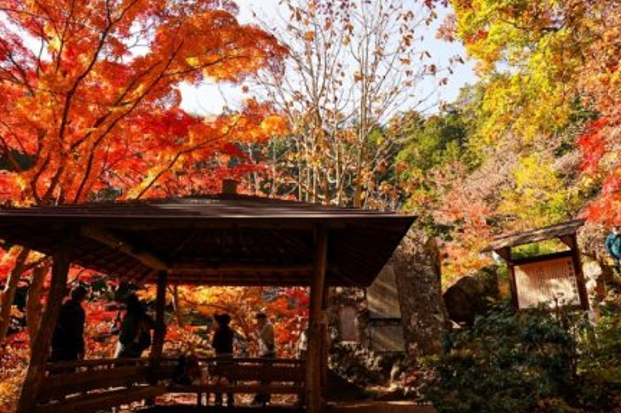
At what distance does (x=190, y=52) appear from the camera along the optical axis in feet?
25.0

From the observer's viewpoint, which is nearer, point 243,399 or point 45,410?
point 45,410

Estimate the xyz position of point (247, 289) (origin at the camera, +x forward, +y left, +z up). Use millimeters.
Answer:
(12398, 1607, -2143)

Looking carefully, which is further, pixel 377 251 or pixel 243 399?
pixel 243 399

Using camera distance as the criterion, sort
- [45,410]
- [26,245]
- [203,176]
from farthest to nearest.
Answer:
1. [203,176]
2. [26,245]
3. [45,410]

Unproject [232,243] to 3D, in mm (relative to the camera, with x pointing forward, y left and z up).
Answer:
(8619, 1408, -664)

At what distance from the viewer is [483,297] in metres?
15.0

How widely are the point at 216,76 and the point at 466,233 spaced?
634 inches

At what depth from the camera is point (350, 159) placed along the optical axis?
12303mm

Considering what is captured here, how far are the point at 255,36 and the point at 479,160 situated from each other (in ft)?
72.5

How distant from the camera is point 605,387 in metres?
5.75

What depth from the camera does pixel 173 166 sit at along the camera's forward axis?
8.81 meters

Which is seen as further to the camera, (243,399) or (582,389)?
(243,399)

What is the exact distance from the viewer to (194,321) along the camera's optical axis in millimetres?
20162

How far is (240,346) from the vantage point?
13486mm

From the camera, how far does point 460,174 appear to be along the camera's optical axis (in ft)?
81.1

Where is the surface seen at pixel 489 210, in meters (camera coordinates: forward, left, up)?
(21.37, -8.17, -0.17)

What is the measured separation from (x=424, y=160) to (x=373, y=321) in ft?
70.7

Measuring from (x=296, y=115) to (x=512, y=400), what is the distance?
8.87 meters

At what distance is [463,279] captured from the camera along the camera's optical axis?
50.2 feet

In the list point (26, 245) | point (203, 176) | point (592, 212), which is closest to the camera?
point (26, 245)

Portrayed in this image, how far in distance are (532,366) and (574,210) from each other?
15389mm

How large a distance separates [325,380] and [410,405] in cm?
157
